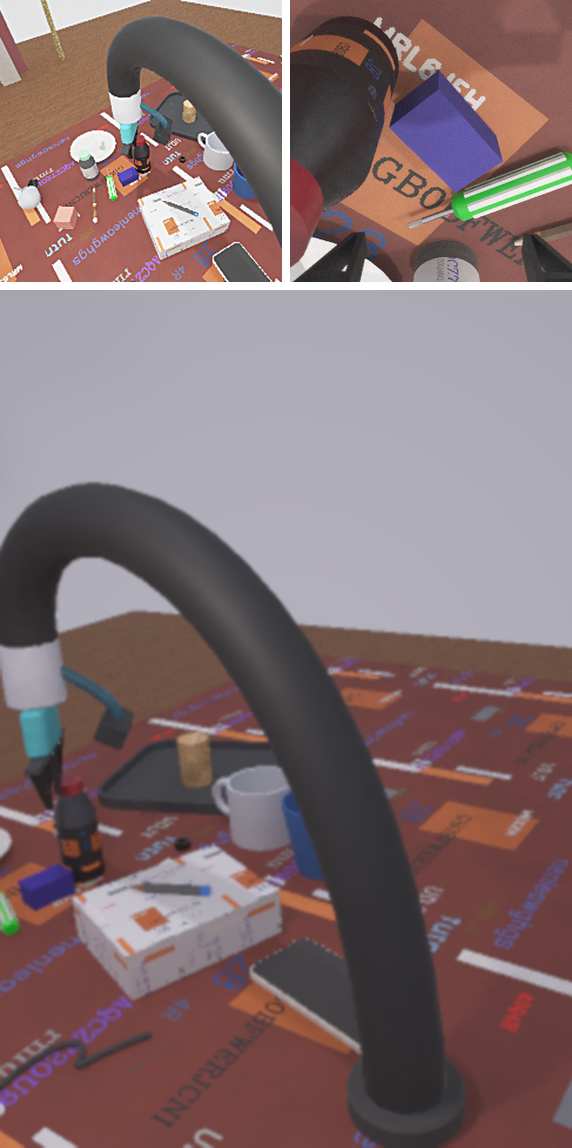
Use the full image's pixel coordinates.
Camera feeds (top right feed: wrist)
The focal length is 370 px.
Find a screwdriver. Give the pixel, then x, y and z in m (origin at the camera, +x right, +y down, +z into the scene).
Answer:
[511, 188], at (0.046, 0.027, 0.215)

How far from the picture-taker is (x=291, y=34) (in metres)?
0.190

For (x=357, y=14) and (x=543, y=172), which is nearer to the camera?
(x=357, y=14)

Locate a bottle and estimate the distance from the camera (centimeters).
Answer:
(300, 143), 10.0 centimeters

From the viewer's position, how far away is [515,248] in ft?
0.857

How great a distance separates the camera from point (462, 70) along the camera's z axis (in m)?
0.197

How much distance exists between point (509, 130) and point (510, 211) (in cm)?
6.1

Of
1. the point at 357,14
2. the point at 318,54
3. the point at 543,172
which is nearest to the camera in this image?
the point at 318,54

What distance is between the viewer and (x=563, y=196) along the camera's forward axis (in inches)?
9.34

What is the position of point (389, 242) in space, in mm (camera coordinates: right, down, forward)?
(-28, 70, 261)

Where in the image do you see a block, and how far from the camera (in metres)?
[445, 132], 0.185 metres

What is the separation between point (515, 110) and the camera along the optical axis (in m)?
0.208

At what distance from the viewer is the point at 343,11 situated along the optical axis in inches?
7.21

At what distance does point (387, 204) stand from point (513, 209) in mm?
82

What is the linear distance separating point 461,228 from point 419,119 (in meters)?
0.103

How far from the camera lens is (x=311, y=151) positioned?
10.1 cm

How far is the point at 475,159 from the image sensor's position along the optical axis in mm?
192

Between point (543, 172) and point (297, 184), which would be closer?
point (297, 184)

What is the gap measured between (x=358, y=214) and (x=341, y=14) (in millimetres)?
128

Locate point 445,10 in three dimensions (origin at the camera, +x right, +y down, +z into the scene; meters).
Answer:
(0.007, -0.064, 0.181)
